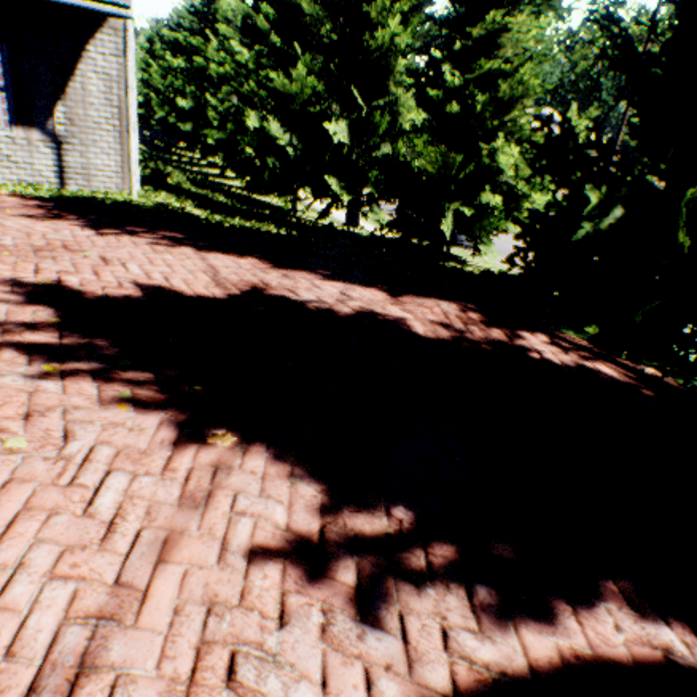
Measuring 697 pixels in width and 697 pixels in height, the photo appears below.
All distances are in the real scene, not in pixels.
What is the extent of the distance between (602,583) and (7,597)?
2845 millimetres

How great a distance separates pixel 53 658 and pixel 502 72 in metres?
11.2

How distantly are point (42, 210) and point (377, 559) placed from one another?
8.30 metres

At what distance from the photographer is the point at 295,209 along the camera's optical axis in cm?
2175

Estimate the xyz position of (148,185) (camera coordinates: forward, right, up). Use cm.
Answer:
(1289, -486, 401)

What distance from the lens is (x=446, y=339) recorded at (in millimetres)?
5310

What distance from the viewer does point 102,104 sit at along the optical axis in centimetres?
1085

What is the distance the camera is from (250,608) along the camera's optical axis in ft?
7.42

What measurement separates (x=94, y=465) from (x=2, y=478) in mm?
397

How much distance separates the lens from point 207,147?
29880 millimetres

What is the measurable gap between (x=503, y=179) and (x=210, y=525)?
980cm

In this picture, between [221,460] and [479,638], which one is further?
[221,460]

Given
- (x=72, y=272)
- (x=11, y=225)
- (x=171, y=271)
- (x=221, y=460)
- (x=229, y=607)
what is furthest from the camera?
(x=11, y=225)

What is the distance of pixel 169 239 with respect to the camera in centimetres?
750

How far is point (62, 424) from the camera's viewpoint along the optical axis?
302 cm

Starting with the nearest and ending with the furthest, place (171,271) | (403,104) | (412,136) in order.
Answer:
(171,271) < (403,104) < (412,136)

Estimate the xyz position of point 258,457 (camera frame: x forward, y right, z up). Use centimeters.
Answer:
(312, -54, -66)

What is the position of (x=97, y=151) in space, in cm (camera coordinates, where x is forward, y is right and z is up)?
(1114, -525, 415)

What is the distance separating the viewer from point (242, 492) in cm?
285

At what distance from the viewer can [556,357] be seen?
5.48m

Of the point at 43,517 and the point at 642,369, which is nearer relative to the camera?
the point at 43,517

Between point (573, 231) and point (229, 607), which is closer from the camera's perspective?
point (229, 607)

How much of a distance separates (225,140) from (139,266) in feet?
69.2
